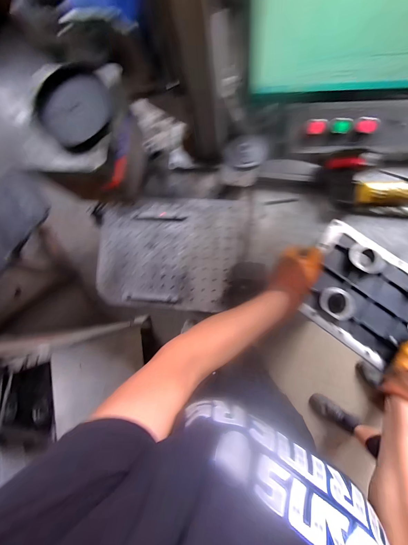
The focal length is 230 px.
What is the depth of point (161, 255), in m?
0.55
